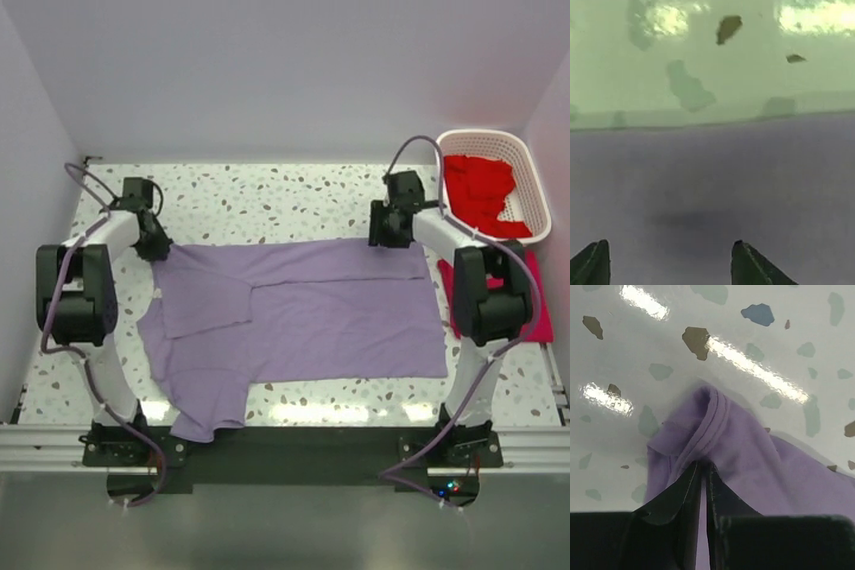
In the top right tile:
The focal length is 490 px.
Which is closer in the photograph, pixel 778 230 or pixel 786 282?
pixel 786 282

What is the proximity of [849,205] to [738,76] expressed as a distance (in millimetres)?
58

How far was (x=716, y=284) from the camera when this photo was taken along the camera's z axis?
0.177 metres

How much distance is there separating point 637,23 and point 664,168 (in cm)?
4.8

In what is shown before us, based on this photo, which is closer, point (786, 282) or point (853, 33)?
point (786, 282)

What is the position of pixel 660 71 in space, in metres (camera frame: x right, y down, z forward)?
(-0.017, -0.023, 0.162)

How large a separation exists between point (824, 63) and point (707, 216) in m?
0.064

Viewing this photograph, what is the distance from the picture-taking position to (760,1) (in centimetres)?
15.8

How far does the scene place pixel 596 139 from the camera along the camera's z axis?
0.168 meters

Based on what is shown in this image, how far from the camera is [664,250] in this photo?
17.5cm

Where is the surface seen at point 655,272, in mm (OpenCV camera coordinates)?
(-21, 49, 177)

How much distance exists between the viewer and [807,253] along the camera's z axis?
17.4 cm

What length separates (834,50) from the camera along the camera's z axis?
0.524 feet

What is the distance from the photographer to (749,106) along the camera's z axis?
0.538 feet

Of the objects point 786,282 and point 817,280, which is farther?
point 817,280

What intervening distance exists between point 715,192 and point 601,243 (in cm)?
4.6

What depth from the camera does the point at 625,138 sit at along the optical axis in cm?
16.7

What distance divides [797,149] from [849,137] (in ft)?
0.056

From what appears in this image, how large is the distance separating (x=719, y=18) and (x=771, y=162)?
50 mm

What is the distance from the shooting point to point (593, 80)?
0.537ft

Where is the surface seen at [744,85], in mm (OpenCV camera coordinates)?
(10, -18, 163)
